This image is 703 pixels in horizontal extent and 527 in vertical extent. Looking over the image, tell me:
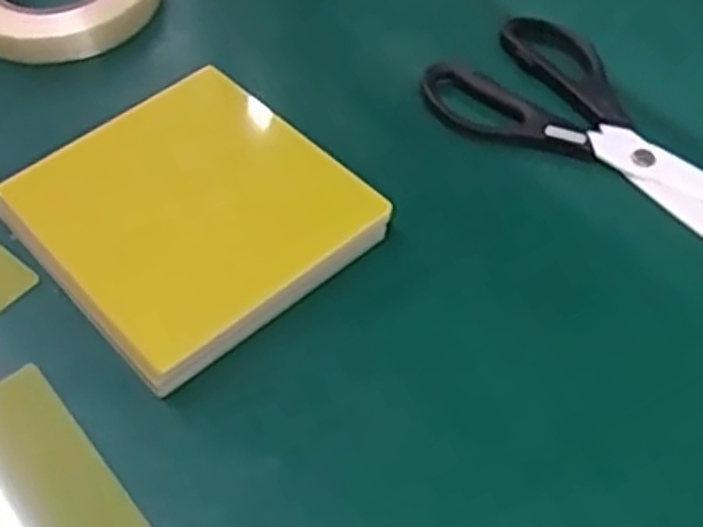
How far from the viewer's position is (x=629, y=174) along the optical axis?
0.465 m

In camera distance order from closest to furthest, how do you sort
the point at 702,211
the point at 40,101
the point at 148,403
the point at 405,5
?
the point at 148,403, the point at 702,211, the point at 40,101, the point at 405,5

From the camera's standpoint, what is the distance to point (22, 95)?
1.696ft

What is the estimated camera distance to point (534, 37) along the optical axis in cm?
51.9

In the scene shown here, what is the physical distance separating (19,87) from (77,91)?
35mm

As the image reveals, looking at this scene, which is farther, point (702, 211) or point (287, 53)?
point (287, 53)

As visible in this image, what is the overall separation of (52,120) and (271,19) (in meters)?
0.170

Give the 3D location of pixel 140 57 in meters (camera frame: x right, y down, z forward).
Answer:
(-0.123, -0.121, 0.534)

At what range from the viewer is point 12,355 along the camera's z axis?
0.407 meters

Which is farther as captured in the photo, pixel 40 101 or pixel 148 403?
pixel 40 101

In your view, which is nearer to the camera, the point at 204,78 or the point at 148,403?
the point at 148,403

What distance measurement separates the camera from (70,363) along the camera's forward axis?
0.398m

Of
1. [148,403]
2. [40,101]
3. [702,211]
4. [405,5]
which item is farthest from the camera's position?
[405,5]

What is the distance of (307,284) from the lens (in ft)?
1.382

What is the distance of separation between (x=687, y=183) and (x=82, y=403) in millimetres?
299

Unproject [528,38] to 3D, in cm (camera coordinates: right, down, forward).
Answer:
(9.7, -12.4, 51.8)

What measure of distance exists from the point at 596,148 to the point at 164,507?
26.8cm

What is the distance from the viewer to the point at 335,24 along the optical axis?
0.592 metres

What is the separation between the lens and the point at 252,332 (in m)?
0.412

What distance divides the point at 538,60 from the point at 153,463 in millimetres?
291

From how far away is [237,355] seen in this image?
407 millimetres

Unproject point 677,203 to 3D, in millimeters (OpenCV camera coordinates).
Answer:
(154, -29, 457)

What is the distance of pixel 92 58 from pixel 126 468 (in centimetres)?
25.2
